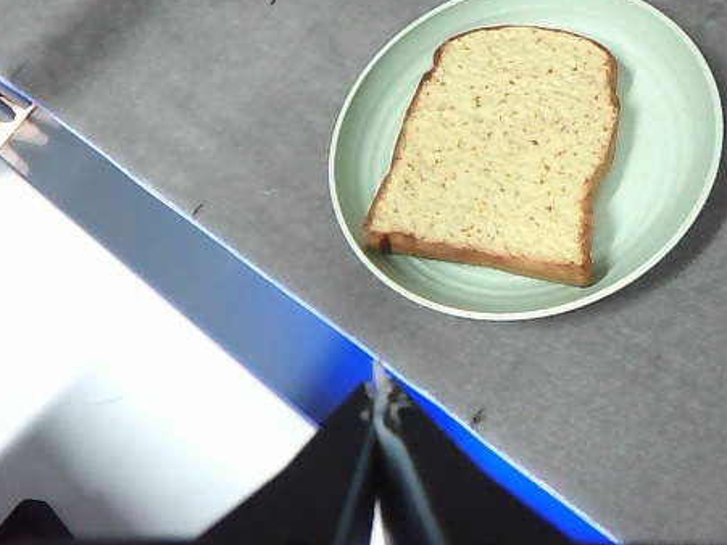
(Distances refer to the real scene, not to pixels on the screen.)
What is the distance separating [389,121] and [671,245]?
6.76 inches

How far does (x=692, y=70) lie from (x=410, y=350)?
0.648ft

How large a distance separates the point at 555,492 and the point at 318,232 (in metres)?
0.19

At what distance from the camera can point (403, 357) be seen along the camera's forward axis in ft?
1.23

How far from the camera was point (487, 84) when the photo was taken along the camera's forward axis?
391 millimetres

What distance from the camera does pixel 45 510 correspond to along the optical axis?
408mm

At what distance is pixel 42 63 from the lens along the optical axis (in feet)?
1.78

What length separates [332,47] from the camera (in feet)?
1.51

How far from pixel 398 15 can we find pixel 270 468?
281 mm

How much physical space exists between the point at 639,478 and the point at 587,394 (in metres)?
0.04

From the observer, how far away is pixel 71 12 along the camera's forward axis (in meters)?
0.55

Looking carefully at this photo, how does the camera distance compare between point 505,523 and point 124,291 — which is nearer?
point 505,523

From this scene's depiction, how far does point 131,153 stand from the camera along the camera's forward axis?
1.579 ft

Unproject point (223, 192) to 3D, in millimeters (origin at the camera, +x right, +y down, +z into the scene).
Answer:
(-86, -49, 447)

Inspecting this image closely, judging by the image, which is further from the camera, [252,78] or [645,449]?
[252,78]

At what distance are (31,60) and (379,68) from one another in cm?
28.8

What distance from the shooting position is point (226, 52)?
48.7 centimetres

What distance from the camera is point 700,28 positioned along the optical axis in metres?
0.38

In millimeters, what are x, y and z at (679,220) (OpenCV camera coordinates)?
(146, -24, 334)

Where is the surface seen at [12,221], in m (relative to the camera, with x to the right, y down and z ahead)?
(-0.235, -0.034, 0.494)

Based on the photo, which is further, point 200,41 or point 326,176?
point 200,41

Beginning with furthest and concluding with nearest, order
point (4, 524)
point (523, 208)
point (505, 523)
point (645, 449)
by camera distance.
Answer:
1. point (4, 524)
2. point (523, 208)
3. point (645, 449)
4. point (505, 523)

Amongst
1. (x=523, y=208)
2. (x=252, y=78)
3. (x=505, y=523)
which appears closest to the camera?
(x=505, y=523)
